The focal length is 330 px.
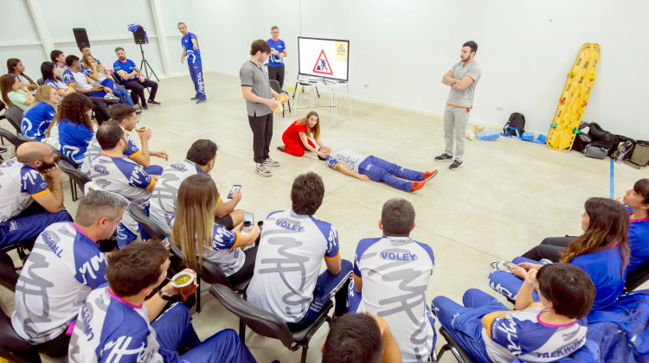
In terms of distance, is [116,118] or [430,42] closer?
[116,118]

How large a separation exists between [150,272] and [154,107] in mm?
6604

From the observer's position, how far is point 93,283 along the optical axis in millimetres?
1607

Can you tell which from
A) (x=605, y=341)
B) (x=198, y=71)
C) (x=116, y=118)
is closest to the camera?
(x=605, y=341)

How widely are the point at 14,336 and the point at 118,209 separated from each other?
0.67 m

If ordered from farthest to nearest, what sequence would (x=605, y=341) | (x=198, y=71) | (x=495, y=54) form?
(x=198, y=71) → (x=495, y=54) → (x=605, y=341)

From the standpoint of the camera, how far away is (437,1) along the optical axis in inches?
235

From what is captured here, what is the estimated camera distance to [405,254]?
1.58m

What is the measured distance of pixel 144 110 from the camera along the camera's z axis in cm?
679

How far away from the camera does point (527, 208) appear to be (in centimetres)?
367

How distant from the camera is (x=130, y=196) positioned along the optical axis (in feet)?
8.74

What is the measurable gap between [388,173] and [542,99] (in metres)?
3.40

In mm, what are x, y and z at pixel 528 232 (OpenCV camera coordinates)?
(2013, 509, 3273)

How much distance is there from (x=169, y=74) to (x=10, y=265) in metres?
8.95

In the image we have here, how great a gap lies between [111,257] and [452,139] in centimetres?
429

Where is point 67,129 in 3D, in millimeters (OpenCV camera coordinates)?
(-2535, -516, 3264)

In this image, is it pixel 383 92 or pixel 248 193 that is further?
pixel 383 92

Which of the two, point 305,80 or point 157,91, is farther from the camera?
point 157,91

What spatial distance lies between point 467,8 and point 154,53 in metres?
8.15

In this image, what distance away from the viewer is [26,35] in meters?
7.30

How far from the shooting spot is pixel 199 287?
2.50m

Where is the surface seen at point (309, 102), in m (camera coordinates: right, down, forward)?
(-0.34, -1.79, 7.50)

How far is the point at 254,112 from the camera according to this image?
13.1 ft
